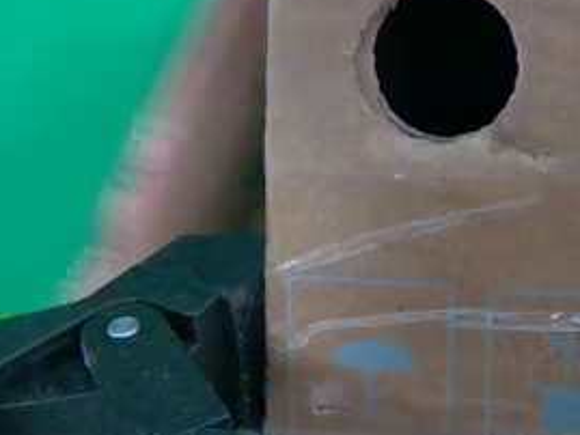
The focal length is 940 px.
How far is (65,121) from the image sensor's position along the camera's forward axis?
21.46 inches

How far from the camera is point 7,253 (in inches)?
21.66

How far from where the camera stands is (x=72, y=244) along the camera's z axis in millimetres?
548

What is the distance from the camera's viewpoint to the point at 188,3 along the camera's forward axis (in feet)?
1.760
